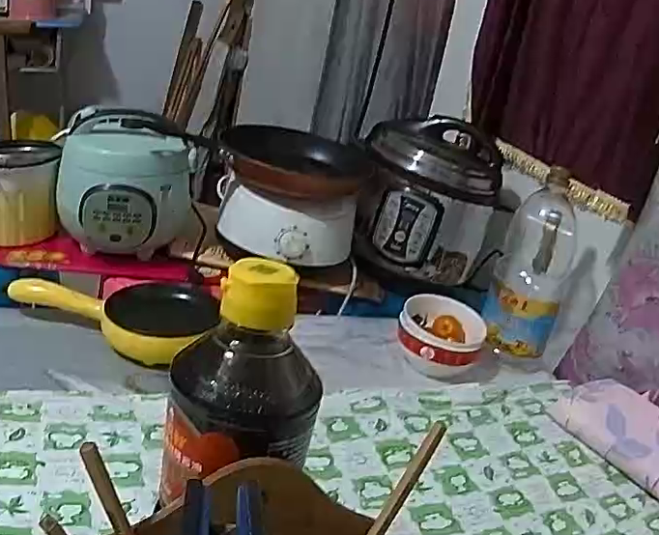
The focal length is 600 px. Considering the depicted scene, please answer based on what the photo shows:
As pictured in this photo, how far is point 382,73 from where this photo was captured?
7.211ft

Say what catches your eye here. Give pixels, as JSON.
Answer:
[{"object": "wooden holder", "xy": [270, 494]}]

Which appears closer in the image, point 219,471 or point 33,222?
point 219,471

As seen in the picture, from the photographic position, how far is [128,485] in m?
0.452

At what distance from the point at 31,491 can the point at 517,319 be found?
2.090ft

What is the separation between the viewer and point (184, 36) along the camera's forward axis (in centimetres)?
215.7

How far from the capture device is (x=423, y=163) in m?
0.956

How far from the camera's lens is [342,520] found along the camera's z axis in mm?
268

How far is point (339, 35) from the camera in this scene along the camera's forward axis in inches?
84.05

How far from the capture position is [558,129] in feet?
3.065

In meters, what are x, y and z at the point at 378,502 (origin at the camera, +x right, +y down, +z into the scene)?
(0.049, 0.210, 0.508)

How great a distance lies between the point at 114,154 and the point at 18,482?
1.716ft

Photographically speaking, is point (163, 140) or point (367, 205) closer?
point (163, 140)

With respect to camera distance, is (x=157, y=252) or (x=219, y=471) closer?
(x=219, y=471)

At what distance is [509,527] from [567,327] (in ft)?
1.517

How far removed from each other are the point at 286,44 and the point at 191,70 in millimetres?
386

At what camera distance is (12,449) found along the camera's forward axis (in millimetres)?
451

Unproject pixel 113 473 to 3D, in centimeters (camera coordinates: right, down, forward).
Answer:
(-18.2, 17.5, 46.1)
